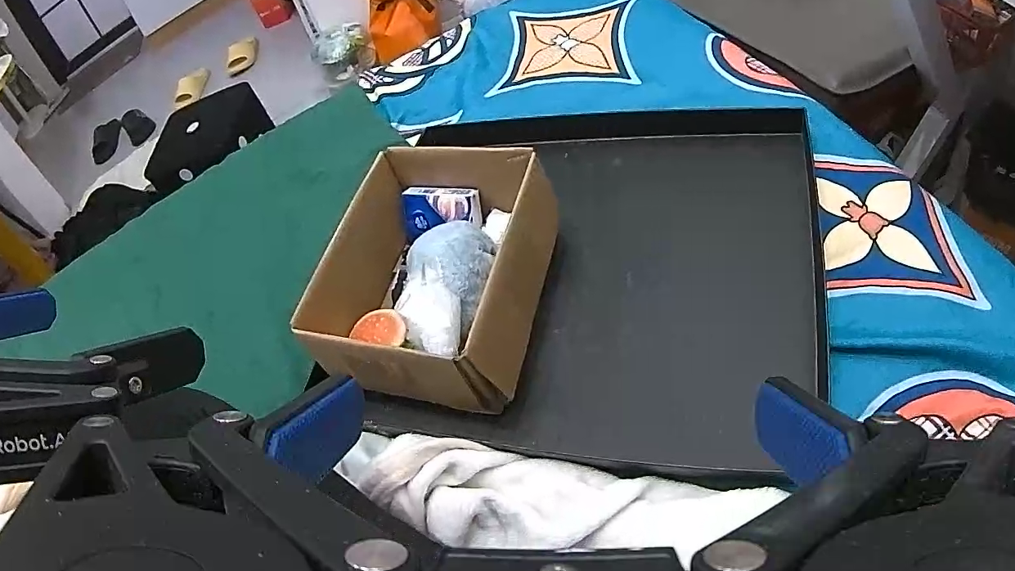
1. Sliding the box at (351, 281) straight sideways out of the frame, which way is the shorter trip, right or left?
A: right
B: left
B
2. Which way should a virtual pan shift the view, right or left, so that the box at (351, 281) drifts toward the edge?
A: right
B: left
A
